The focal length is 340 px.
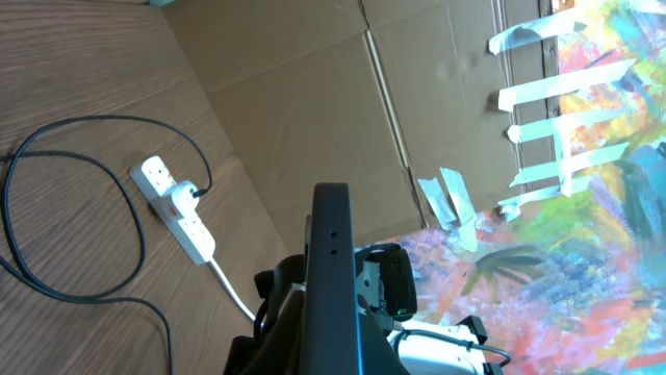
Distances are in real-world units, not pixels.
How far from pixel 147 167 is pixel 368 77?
1.812ft

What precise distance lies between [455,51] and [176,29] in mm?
675

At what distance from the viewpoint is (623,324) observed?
1.276 m

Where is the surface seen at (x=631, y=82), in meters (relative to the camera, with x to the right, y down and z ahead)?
(0.774, -0.274, 0.872)

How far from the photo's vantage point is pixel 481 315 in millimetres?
1255

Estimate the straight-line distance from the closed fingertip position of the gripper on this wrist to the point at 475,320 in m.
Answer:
0.422

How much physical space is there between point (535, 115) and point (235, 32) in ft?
2.633

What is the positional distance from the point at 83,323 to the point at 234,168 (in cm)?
55.9

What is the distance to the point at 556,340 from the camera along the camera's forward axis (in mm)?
1321

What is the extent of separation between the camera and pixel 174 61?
770mm

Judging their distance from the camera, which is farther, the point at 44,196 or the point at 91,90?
the point at 91,90

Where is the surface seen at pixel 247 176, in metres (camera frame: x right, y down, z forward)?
(-0.249, -0.033, 0.969)

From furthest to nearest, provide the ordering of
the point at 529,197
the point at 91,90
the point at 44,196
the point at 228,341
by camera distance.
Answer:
the point at 529,197
the point at 228,341
the point at 91,90
the point at 44,196

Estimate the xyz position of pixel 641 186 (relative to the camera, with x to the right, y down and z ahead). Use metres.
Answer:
(0.935, -0.003, 1.017)

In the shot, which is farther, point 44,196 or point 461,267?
point 461,267

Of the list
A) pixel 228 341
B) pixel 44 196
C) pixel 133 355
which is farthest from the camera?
pixel 228 341

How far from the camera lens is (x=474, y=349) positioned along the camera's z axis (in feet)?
1.338

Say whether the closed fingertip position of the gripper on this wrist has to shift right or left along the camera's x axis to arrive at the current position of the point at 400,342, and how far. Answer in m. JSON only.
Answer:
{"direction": "right", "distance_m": 0.072}

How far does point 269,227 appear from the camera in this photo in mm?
1006

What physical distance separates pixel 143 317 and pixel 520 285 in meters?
1.194

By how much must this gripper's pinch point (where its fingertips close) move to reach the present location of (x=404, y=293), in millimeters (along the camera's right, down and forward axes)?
(59, 53, 183)

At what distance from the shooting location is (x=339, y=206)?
4.07 inches

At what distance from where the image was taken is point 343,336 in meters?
0.068

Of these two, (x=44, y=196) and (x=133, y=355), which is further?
(x=133, y=355)

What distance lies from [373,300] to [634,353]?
5.564ft

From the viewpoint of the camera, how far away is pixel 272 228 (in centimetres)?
102.1

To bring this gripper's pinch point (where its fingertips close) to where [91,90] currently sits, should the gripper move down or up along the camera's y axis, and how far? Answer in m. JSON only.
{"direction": "up", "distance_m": 0.181}
